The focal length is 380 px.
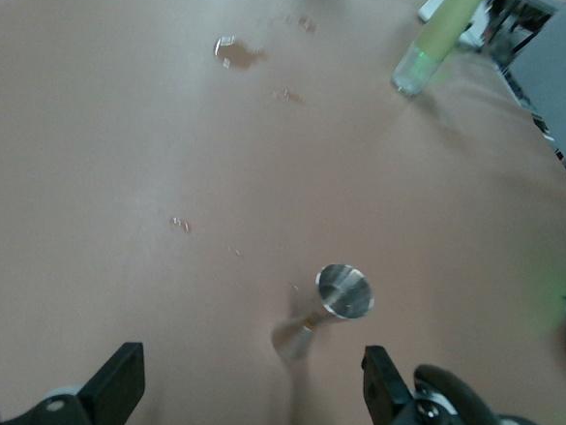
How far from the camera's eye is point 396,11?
1127 millimetres

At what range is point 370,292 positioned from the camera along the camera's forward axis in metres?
0.296

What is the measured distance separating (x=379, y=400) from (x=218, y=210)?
34.6cm

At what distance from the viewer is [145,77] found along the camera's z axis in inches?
21.34

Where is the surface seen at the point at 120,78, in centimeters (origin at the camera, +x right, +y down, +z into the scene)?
(-22.7, -18.6, 52.2)

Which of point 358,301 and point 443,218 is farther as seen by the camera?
point 443,218

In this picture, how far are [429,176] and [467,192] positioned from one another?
0.259 ft

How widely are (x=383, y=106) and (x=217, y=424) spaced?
25.08 inches

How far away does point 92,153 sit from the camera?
1.408 feet

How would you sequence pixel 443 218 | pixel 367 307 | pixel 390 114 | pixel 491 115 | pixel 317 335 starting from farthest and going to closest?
pixel 491 115, pixel 390 114, pixel 443 218, pixel 317 335, pixel 367 307

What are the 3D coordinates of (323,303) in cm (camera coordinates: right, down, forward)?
(3.2, 7.2, 29.4)

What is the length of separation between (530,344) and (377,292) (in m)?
0.230

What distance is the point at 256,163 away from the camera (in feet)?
1.697

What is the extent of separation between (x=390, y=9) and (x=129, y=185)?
3.363ft

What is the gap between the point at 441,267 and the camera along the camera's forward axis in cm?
52.2

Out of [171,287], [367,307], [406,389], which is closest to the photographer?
[406,389]

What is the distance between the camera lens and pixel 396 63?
89.1 cm

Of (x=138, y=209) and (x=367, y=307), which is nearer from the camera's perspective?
(x=367, y=307)

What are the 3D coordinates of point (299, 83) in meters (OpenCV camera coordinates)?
(0.030, -0.233, 0.685)

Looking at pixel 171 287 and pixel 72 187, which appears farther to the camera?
pixel 72 187

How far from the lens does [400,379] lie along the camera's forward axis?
12.1cm

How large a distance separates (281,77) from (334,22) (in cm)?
34.7

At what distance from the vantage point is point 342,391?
363 mm
